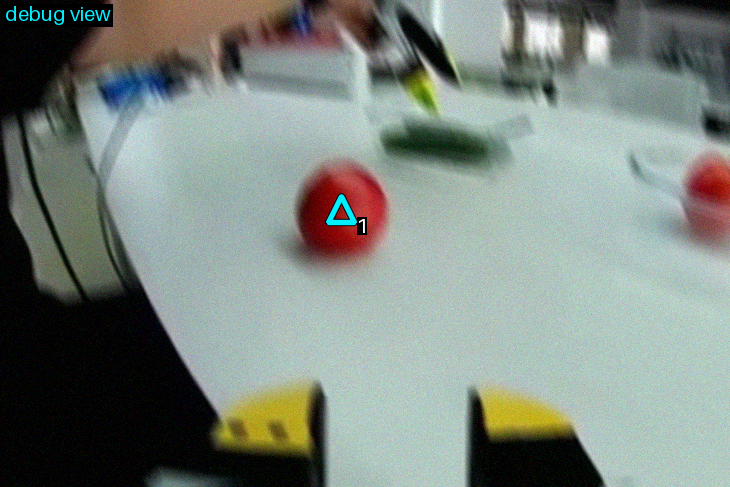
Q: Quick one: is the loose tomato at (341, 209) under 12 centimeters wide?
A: Yes.
